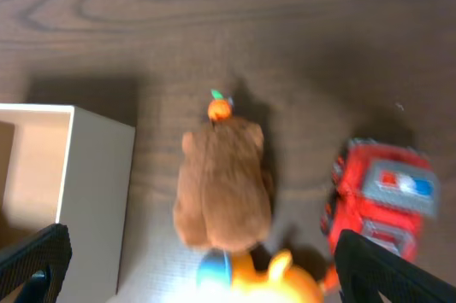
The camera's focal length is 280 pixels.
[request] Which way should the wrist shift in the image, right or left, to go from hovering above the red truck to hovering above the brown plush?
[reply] left
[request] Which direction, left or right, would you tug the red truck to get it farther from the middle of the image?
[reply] right
